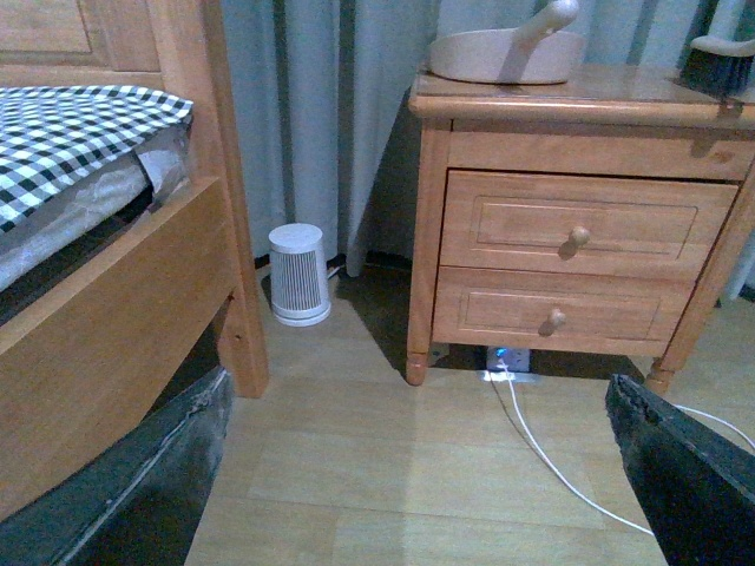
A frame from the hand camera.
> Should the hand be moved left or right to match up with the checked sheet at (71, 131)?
left
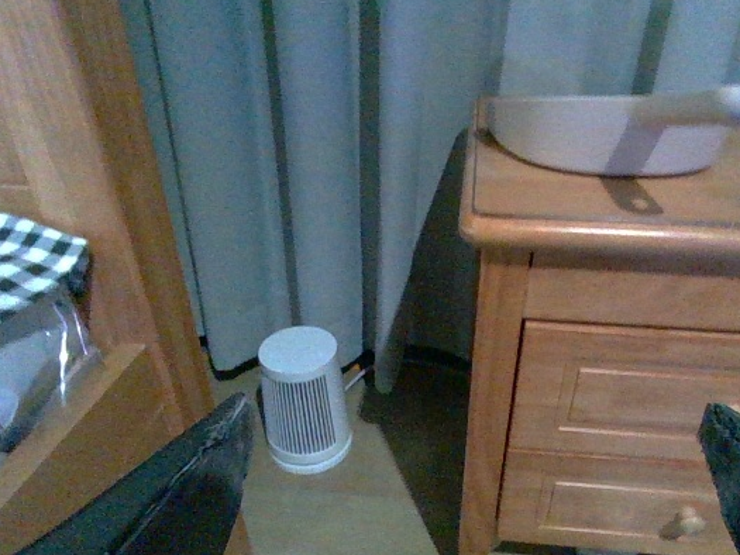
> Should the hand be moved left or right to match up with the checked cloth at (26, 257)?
left
